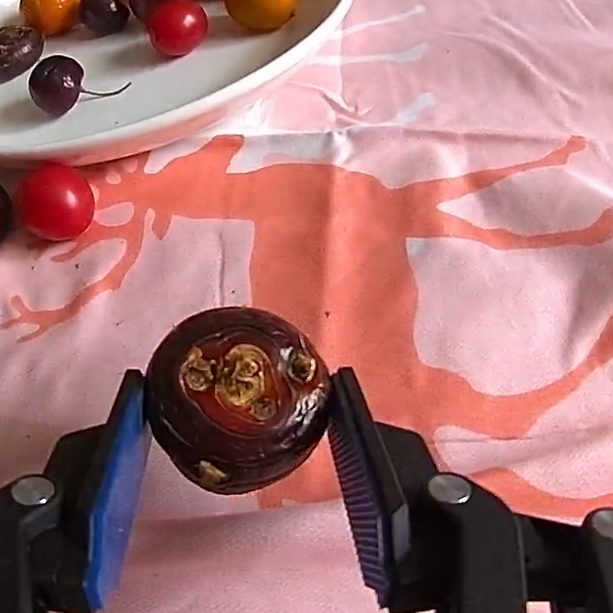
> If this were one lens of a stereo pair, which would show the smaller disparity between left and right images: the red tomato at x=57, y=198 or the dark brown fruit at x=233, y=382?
the red tomato
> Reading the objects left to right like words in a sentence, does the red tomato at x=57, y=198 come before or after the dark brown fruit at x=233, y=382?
before
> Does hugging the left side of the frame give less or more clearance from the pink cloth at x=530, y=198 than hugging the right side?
more
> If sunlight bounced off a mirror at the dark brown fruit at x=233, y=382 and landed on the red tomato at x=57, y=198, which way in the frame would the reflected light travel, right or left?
left
